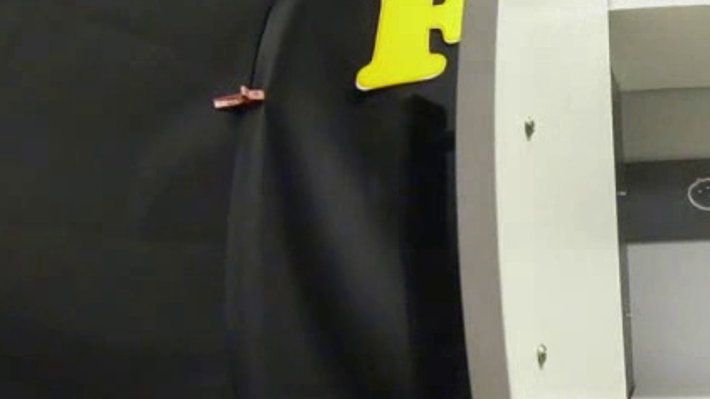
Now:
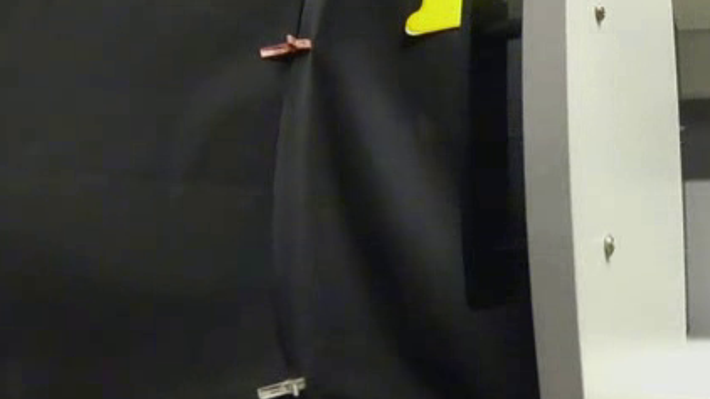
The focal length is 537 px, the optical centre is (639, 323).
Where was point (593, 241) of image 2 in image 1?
[530, 352]
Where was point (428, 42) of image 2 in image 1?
[377, 97]
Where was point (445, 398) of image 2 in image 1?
out of view
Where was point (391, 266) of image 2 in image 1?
[342, 324]
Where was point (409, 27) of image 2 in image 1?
[360, 82]
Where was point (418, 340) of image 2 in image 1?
[370, 397]
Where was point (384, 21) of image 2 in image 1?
[336, 73]
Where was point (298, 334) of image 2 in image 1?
[253, 390]
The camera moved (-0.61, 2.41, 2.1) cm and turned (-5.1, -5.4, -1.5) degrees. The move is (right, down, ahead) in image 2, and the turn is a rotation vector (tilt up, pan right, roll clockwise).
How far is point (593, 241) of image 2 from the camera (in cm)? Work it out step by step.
Same point in image 1: (530, 352)
Lens distortion: too large to triangulate
Depth by eye ≈ 17.2 cm
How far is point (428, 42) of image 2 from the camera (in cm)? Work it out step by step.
Same point in image 1: (377, 97)
Lens distortion: too large to triangulate
Depth by eye ≈ 80.6 cm
